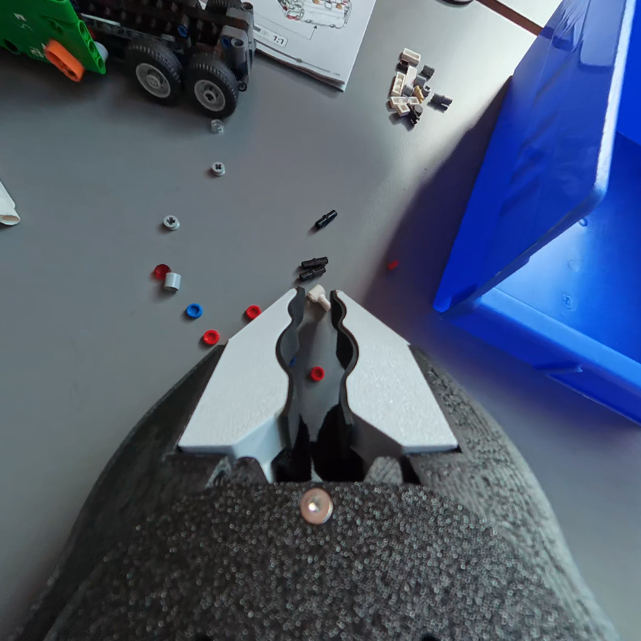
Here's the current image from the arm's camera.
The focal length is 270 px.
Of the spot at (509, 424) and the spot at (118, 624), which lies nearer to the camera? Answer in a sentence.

Looking at the spot at (509, 424) and the spot at (118, 624), the camera sits closer to the spot at (118, 624).

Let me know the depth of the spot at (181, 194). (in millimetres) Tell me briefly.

The spot at (181, 194) sits 162 mm from the camera.

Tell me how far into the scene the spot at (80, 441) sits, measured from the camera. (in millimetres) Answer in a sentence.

From where the picture was taken, the spot at (80, 441) is about 123 mm away.

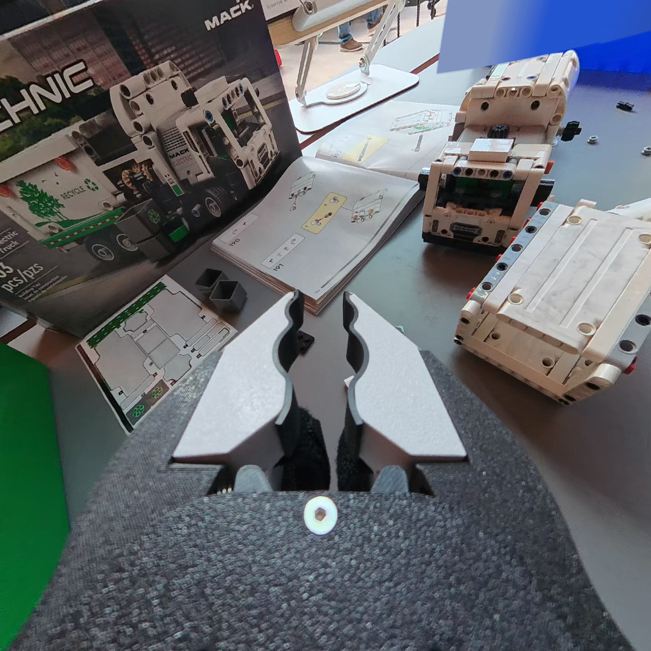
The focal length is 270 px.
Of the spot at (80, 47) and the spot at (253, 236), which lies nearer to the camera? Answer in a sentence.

Looking at the spot at (80, 47) and the spot at (253, 236), the camera sits closer to the spot at (80, 47).

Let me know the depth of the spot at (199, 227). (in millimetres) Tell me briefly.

The spot at (199, 227) sits 326 mm from the camera.

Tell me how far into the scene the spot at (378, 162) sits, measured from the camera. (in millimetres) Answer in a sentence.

From where the picture was taken, the spot at (378, 162) is about 338 mm away.

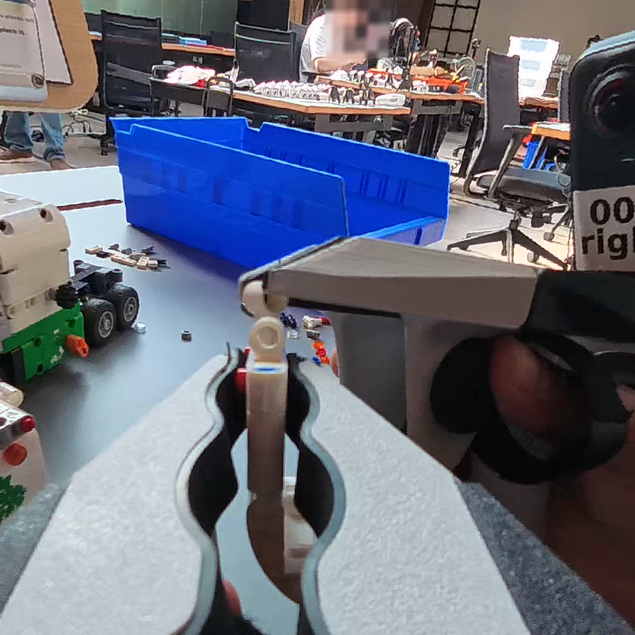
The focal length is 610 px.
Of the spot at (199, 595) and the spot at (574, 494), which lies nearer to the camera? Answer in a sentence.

Looking at the spot at (199, 595) and the spot at (574, 494), the camera sits closer to the spot at (199, 595).

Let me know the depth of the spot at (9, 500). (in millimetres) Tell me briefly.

The spot at (9, 500) sits 209 mm from the camera.

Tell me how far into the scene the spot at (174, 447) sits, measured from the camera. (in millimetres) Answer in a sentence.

From where the picture was taken, the spot at (174, 447) is about 99 mm away.

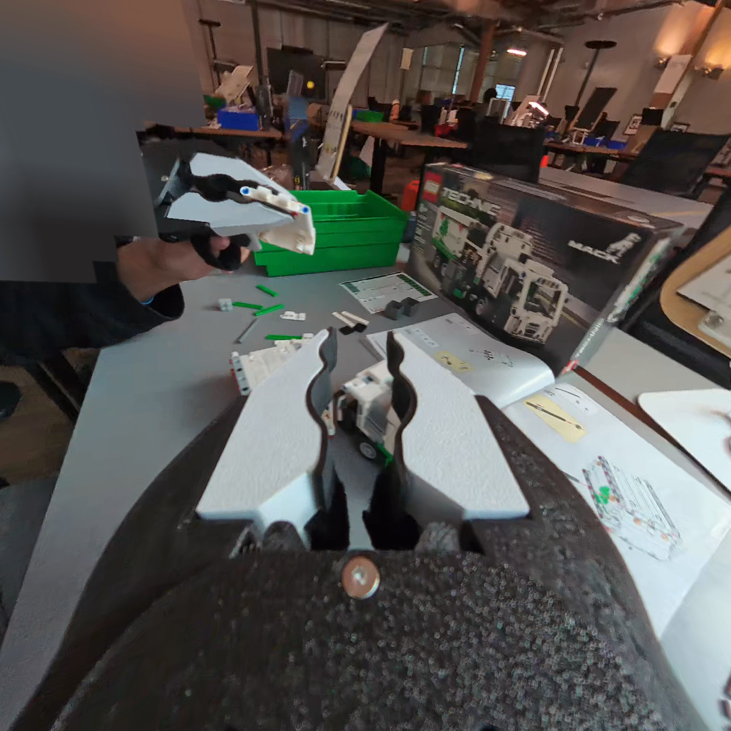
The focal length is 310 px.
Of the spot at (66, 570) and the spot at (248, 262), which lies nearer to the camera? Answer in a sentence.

Looking at the spot at (66, 570) and the spot at (248, 262), the camera sits closer to the spot at (66, 570).

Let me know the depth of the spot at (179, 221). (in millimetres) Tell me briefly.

The spot at (179, 221) sits 244 mm from the camera.

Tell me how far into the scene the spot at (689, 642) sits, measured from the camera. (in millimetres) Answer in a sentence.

From where the picture was taken, the spot at (689, 642) is about 207 mm away.

